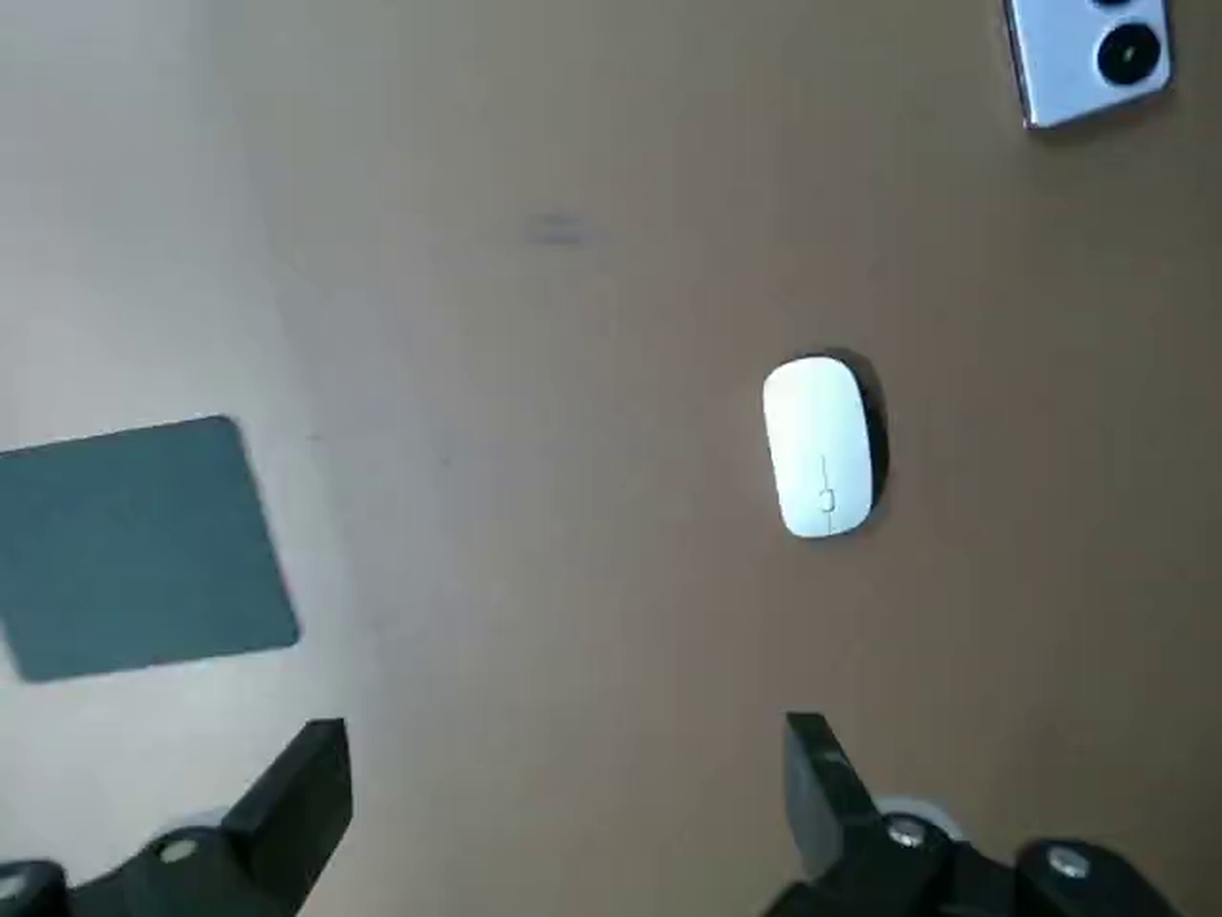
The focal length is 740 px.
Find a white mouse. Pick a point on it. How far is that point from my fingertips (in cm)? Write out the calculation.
Where the fingertips would meet: pixel (573, 721), depth ≈ 15.6 cm
White mouse: pixel (816, 421), depth ≈ 44.7 cm
Forward = object depth - fingertip depth = 44.7 - 15.6 = 29.1 cm
Right of the fingertips ≈ 13.1 cm
Down from the fingertips ≈ -7.9 cm
Distance = sqrt(forward^2 + right^2 + down^2) = sqrt(29.1^2 + 13.1^2 + (-7.9)^2) = 32.9 cm
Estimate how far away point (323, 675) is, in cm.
51.4
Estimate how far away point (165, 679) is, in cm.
51.8
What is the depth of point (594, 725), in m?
0.517
